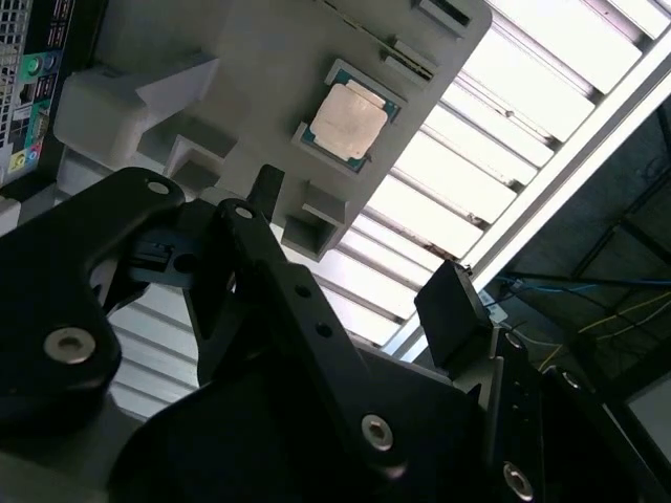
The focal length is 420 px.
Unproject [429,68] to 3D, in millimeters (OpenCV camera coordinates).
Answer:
(60, -113, 258)

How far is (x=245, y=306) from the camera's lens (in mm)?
91

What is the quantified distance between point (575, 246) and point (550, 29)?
117.8 centimetres

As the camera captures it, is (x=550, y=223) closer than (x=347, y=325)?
No

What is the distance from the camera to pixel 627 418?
1158mm

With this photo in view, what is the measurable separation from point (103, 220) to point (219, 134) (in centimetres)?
23.7

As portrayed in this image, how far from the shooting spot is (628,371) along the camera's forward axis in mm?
1513

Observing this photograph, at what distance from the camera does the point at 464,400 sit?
9.0cm

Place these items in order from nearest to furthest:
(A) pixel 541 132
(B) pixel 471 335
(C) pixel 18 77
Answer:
(B) pixel 471 335 < (C) pixel 18 77 < (A) pixel 541 132

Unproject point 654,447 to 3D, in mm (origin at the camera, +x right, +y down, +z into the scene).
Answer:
(850, 527, 1089)

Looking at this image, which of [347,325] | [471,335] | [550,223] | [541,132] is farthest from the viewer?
[550,223]

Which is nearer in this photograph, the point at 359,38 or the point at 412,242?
the point at 359,38

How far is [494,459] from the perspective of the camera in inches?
2.72

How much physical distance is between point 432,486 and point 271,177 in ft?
0.316

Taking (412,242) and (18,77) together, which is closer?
(18,77)

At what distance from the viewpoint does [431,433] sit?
0.076 meters

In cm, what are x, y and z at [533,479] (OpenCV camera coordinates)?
(3.3, 3.9, 6.9)

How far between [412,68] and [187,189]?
0.558 ft

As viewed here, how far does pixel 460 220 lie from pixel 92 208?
0.987 ft

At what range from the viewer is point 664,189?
3.805ft

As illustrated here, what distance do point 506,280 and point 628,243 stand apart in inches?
14.81

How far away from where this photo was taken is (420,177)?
0.322m

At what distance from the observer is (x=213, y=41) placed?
272mm
